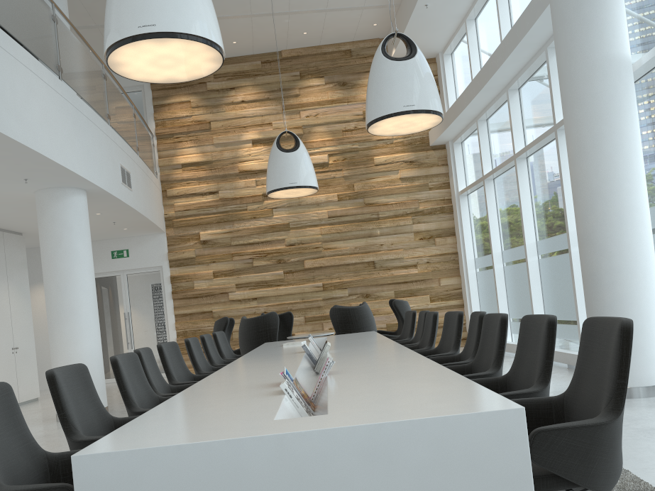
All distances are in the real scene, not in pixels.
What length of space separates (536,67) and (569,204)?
7.24 ft

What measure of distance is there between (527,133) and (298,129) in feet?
17.5

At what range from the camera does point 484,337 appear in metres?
4.32

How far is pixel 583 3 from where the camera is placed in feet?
19.9

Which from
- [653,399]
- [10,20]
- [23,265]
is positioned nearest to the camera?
[653,399]

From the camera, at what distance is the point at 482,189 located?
12.2 m

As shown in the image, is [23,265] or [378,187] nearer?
[23,265]

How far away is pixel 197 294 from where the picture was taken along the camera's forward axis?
13.4 metres

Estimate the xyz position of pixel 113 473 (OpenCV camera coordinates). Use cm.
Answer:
(-70, 75, 201)

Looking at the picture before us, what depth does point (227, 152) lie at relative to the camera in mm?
13661

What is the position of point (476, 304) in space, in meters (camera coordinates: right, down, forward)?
(3.06, 1.22, 12.88)

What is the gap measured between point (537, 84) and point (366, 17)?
15.1 feet

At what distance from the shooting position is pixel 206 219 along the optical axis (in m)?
13.5

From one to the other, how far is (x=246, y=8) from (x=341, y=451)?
11082 mm

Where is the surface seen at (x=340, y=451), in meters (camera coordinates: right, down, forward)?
(0.04, 0.67, 2.02)

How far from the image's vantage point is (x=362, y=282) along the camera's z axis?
13277mm

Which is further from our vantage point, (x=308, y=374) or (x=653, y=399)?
(x=653, y=399)

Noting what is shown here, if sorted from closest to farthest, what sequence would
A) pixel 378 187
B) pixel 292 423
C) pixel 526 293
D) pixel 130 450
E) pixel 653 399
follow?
pixel 130 450 < pixel 292 423 < pixel 653 399 < pixel 526 293 < pixel 378 187

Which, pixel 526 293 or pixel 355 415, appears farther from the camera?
pixel 526 293

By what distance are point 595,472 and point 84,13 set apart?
11563mm

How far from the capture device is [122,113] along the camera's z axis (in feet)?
35.1

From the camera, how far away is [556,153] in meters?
8.87

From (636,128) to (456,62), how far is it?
7569 millimetres
